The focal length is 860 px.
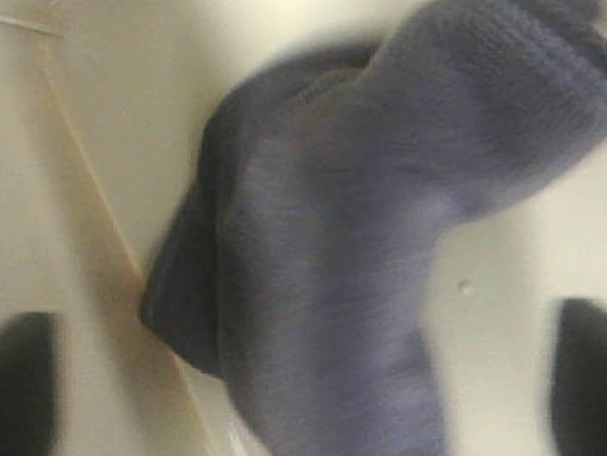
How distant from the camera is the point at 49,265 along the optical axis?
0.315 m

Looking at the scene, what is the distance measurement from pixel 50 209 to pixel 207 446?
0.337 ft

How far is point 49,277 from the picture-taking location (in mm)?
314

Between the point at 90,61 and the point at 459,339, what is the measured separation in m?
0.167

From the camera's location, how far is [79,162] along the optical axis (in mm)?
317

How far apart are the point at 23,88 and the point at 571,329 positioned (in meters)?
0.249

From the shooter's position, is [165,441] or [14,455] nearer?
[14,455]

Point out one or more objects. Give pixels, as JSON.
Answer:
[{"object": "towel", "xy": [391, 260]}]

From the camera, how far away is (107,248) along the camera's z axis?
31.6 centimetres

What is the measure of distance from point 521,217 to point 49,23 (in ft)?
0.609

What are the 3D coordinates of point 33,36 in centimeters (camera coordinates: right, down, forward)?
(-10.0, -7.1, 31.4)

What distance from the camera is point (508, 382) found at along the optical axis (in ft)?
1.019

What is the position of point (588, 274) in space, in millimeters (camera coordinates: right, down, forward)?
(99, 16, 304)

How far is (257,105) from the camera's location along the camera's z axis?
30.0 centimetres

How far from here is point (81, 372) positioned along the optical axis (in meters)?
0.321

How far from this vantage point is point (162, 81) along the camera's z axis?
0.312m

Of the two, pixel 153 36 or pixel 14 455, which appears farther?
pixel 153 36
